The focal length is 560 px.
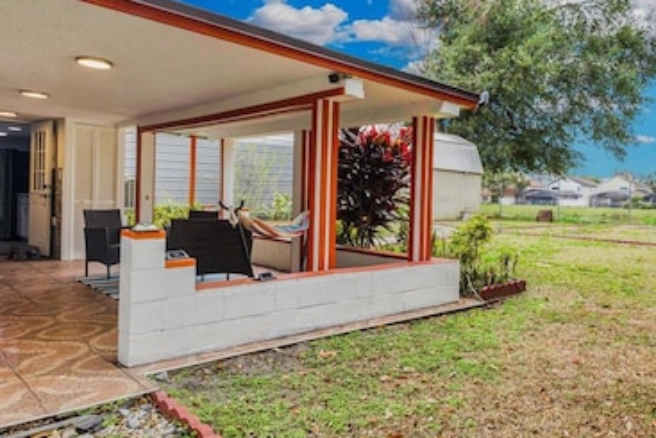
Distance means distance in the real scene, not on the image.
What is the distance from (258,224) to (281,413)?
4235mm

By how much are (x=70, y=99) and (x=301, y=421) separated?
559 centimetres

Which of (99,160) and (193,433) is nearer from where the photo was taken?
(193,433)

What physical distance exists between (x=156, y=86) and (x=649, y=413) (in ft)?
17.6

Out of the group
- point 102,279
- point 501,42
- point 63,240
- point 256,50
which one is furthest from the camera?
point 501,42

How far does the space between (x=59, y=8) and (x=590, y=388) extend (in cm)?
414

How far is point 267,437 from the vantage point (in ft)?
9.81

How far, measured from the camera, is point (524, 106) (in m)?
15.1

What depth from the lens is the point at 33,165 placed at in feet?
33.3

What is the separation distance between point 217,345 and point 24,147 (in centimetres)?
970

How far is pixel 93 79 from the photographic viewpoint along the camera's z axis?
230 inches

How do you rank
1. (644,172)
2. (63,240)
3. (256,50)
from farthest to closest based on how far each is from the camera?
(644,172) → (63,240) → (256,50)

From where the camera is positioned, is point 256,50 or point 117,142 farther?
point 117,142

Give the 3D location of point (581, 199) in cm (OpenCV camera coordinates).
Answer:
(1667, -129, 3505)

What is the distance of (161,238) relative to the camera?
409 centimetres

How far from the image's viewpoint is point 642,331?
16.6ft

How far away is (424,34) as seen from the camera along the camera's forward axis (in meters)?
17.5

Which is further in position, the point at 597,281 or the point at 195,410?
the point at 597,281

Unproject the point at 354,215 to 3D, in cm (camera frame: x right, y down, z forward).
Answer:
(39, -5, 751)

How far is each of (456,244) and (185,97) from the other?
12.2 ft

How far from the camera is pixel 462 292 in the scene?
6593mm

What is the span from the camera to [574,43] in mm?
15091

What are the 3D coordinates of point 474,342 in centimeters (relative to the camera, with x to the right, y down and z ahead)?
(128, 107, 477)
